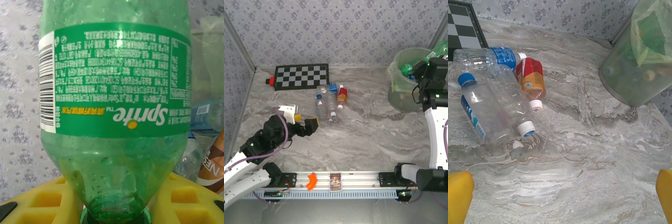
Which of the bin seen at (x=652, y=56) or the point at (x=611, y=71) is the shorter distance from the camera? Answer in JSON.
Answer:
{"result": "bin seen at (x=652, y=56)"}
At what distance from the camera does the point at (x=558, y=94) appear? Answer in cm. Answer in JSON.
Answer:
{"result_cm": 50.6}
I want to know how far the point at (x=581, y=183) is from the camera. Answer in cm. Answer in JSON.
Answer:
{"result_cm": 38.1}
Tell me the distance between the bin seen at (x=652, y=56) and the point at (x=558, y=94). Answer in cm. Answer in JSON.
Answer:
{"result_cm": 26.2}
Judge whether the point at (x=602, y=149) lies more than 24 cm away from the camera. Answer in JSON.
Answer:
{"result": true}
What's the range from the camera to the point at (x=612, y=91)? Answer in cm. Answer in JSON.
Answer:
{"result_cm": 61.0}
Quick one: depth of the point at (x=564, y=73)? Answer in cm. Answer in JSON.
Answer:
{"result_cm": 56.9}
